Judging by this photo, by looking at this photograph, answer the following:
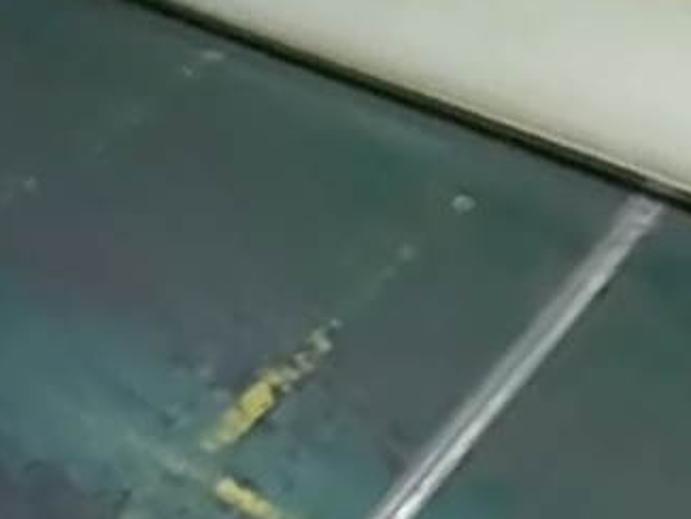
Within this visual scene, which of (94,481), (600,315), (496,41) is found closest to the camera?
(94,481)

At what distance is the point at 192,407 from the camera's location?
90.3cm

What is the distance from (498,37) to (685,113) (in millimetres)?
181

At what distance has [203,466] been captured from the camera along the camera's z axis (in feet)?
2.833

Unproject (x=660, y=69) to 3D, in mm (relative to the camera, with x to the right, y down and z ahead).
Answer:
(282, -171, 1363)

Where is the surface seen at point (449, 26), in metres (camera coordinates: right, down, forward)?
(0.094, -0.211, 1.365)

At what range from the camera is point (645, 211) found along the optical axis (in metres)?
1.097

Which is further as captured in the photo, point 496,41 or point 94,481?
point 496,41

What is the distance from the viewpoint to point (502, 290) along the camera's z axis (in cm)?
101.5

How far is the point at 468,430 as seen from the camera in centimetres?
90.1

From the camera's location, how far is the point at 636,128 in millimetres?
1382

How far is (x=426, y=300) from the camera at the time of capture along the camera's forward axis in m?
1.001

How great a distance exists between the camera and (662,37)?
4.439 ft

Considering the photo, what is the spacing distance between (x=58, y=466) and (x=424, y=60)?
2.147 feet

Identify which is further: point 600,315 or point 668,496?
point 600,315

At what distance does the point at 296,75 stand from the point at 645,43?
1.133 ft

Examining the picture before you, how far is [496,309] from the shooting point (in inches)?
39.22

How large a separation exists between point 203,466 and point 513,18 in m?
0.646

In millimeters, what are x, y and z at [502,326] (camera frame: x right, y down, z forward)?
(102, 44, 983)

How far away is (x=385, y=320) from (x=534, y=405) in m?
0.116

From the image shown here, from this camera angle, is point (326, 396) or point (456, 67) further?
point (456, 67)

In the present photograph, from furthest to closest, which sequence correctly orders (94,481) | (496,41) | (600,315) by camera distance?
(496,41)
(600,315)
(94,481)

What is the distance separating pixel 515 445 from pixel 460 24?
0.570 m
